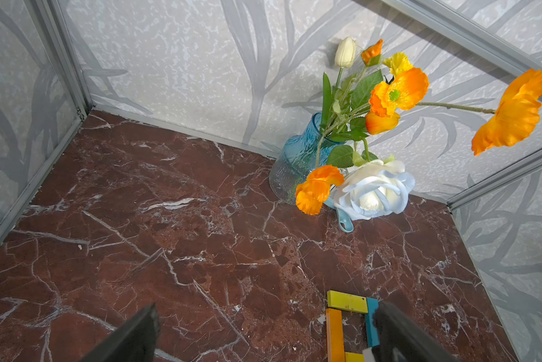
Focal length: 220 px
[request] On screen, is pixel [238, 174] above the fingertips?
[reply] Yes.
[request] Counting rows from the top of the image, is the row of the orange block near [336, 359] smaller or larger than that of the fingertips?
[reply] Larger.
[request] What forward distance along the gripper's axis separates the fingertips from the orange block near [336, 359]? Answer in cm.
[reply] Approx. 16.0 cm.
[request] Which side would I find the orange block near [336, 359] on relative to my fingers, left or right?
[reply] Right.
